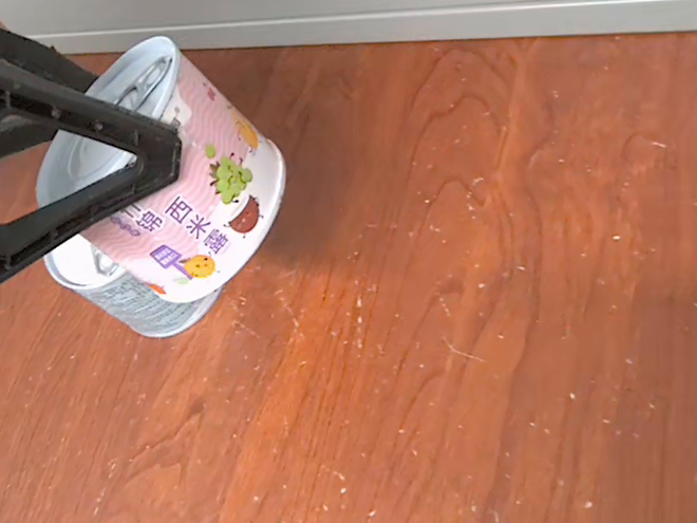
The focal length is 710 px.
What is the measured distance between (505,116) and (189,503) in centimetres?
22.3

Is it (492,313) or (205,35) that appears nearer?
(492,313)

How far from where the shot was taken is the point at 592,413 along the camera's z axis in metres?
0.279

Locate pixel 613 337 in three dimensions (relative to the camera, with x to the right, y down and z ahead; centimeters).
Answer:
(9.8, 2.6, 28.7)

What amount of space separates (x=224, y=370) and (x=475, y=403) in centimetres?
12.2

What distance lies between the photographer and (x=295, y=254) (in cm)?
35.9

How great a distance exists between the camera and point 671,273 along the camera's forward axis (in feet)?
0.946

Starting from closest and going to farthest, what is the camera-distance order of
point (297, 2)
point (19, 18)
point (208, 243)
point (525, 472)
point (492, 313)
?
point (208, 243)
point (525, 472)
point (492, 313)
point (297, 2)
point (19, 18)

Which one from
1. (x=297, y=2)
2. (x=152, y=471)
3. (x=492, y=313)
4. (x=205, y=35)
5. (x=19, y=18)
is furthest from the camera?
(x=19, y=18)

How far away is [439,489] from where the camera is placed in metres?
0.288

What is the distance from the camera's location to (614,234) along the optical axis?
0.302 meters

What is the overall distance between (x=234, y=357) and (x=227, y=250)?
102 mm

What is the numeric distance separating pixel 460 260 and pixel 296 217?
0.091 m

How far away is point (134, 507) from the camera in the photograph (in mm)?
336

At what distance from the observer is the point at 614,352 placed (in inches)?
11.22

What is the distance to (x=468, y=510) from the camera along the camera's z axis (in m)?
0.281

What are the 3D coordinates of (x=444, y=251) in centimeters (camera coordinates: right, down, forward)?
(4.1, -0.5, 32.9)

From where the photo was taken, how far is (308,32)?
0.403m

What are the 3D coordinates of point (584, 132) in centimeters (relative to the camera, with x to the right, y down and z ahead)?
(10.1, -5.4, 32.6)

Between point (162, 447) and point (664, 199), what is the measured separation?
246 mm

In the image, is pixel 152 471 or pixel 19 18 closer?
pixel 152 471

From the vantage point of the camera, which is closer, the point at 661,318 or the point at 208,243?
the point at 208,243

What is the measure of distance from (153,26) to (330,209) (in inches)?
7.53
